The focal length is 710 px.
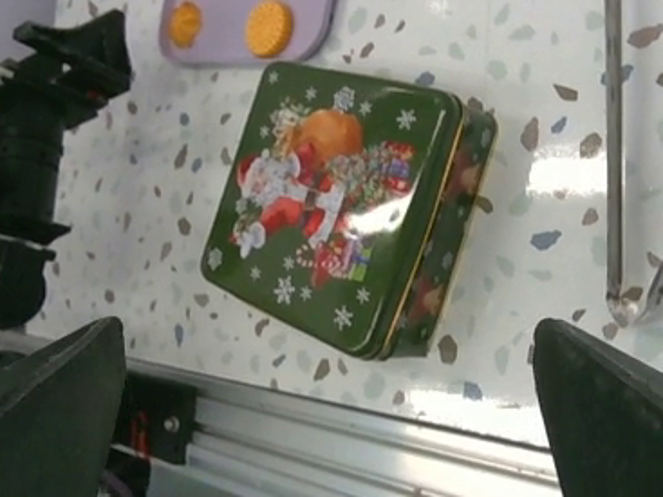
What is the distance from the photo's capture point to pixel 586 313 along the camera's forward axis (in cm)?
41.0

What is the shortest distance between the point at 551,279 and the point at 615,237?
0.048 metres

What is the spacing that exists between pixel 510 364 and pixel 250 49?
34.9 cm

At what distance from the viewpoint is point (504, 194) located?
1.478 ft

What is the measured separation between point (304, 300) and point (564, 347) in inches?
13.09

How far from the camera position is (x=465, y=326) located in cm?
46.0

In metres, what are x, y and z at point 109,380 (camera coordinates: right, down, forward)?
(-0.044, 0.026, 0.139)

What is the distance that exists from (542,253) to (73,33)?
406 millimetres

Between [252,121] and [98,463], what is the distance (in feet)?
1.330

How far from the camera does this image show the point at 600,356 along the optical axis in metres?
0.118

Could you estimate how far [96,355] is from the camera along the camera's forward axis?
13.2cm

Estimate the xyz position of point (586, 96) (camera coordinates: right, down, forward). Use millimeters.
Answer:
(151, -90, 421)

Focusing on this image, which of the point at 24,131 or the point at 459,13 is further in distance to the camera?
the point at 24,131

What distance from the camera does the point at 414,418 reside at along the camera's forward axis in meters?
0.481

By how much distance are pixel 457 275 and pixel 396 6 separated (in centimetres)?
20.5

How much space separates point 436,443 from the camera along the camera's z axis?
46.5 centimetres

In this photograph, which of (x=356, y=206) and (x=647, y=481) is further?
(x=356, y=206)

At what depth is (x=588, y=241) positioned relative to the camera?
1.355 feet

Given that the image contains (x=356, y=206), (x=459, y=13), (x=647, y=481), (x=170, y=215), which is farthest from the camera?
(x=170, y=215)

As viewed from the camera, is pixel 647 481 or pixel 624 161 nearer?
pixel 647 481

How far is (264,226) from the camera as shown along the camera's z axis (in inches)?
19.34

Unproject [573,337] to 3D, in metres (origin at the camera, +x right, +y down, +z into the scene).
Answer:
(0.044, 0.016, 0.130)

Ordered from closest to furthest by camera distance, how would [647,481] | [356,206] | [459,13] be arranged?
1. [647,481]
2. [356,206]
3. [459,13]
